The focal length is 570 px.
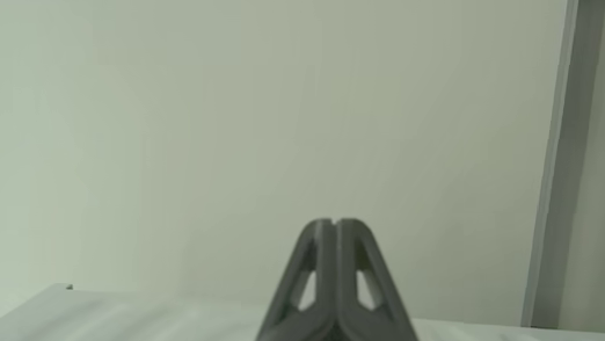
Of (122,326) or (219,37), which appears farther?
(219,37)

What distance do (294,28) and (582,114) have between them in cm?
51.9

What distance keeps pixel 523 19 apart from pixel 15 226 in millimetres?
920

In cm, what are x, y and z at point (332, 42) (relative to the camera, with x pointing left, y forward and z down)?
(-4.8, 95.4, -20.9)

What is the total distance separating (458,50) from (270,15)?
314 mm

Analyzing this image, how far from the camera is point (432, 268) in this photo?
98.7 centimetres

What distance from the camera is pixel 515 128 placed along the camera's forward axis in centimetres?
97.0

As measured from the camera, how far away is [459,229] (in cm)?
98.2

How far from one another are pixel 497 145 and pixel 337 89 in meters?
0.289

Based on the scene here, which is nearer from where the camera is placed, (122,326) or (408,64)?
(122,326)

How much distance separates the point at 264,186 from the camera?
970 mm

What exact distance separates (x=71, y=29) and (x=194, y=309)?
52.3 centimetres

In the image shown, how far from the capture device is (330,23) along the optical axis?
952 millimetres

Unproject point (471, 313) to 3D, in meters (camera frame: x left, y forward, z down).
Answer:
(-0.302, 0.994, 0.255)

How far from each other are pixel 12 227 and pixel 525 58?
0.911 m

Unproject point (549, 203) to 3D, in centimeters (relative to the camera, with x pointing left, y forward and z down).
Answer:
(-45.6, 103.8, 5.9)

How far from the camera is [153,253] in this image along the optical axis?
0.975m

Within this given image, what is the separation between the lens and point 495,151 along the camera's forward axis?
3.191 ft

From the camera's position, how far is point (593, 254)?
0.883 m

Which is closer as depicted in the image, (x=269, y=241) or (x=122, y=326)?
(x=122, y=326)

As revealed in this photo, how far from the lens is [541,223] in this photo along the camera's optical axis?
0.983m
